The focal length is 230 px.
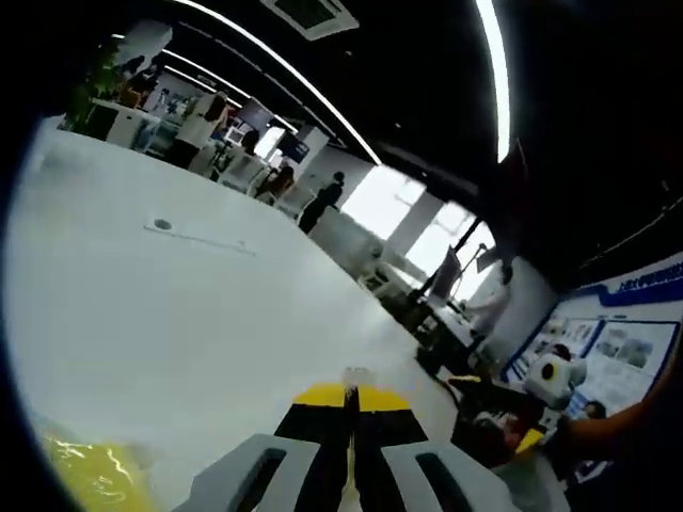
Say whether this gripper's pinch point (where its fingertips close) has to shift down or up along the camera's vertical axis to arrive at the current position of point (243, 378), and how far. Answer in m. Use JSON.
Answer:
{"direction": "down", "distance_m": 0.059}

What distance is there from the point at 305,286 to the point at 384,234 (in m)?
4.740

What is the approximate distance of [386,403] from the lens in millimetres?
86

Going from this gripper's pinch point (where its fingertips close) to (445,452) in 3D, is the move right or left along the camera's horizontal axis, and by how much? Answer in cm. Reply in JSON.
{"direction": "right", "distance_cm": 2.9}

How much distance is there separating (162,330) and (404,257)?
484.4 centimetres

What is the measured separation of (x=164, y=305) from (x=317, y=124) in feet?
21.572

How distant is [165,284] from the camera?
0.225m

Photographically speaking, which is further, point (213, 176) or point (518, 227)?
point (213, 176)

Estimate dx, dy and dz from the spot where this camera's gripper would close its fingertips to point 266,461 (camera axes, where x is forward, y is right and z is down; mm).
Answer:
(-77, -23, 4)

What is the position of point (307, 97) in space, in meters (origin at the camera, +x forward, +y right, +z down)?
(3.805, -1.015, -4.091)

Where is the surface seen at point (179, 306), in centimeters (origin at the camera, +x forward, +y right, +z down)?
(21.9, -21.5, 3.5)

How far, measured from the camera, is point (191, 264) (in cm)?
29.9

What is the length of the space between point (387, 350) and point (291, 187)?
259.0 centimetres

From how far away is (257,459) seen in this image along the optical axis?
0.045 metres

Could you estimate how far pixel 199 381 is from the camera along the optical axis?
0.166 meters

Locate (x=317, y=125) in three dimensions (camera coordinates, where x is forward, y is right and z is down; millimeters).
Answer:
(5140, -977, -4239)

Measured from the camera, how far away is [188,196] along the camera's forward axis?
0.481 meters

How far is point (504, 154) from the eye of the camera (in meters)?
1.654

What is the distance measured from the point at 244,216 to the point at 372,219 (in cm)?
479.8

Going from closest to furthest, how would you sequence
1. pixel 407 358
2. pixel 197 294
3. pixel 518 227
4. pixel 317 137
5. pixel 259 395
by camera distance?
pixel 259 395 → pixel 197 294 → pixel 407 358 → pixel 518 227 → pixel 317 137

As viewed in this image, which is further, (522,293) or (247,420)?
(522,293)

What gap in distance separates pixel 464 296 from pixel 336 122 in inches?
195.41

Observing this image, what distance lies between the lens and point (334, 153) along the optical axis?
5.857 m

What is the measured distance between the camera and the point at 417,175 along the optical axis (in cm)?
478.3

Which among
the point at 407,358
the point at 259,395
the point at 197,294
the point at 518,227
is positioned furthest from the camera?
the point at 518,227

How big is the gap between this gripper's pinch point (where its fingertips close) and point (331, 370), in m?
0.223
